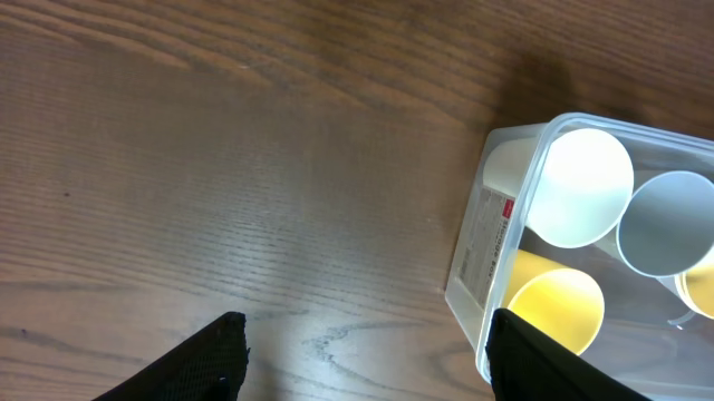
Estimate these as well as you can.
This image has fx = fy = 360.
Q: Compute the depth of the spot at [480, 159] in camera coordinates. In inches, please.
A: 12.2 inches
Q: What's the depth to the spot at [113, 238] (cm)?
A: 28.4 centimetres
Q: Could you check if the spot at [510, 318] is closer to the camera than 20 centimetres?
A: yes
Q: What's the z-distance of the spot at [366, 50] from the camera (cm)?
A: 27.9 centimetres
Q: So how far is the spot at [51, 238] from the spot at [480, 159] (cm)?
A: 35.0 centimetres
